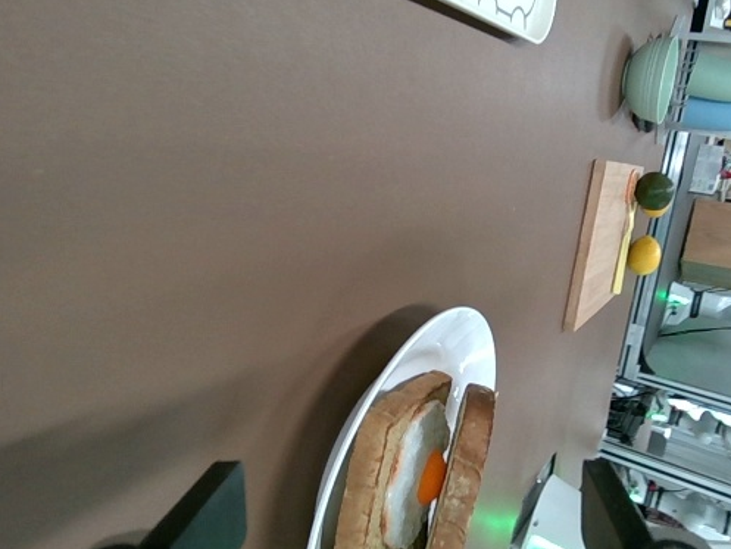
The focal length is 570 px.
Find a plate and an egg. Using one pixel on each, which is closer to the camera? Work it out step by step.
Plate: at (453, 345), depth ≈ 38.9 cm
Egg: at (418, 471), depth ≈ 33.9 cm
Comparison: 33.9 < 38.9
Answer: egg
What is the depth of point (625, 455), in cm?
151.0
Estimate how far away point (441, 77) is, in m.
0.342
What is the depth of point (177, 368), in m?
0.212
